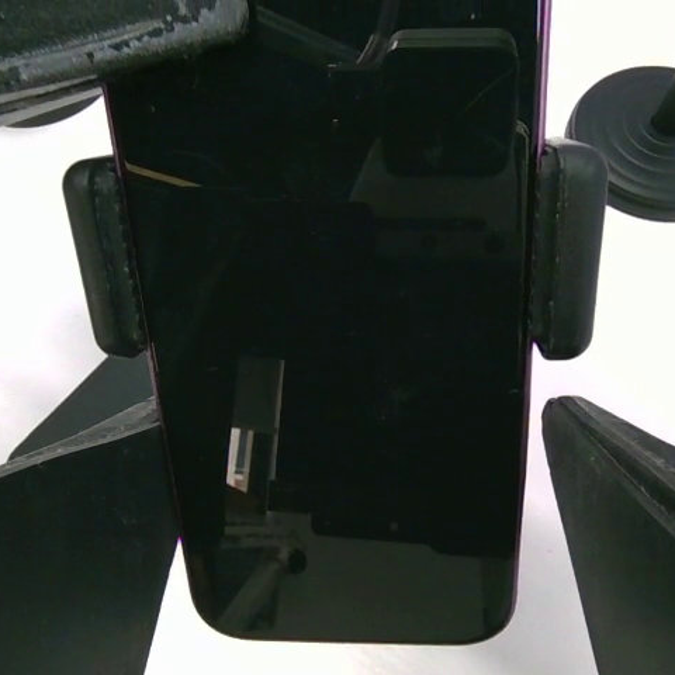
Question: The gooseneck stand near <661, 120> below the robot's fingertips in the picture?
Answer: no

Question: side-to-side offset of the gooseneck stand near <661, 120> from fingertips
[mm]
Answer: right: 170 millimeters

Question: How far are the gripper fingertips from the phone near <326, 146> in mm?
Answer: 72 millimeters

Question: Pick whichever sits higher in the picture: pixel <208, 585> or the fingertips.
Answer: the fingertips

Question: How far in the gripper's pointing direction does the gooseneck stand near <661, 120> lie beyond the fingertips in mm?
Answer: 249 millimeters

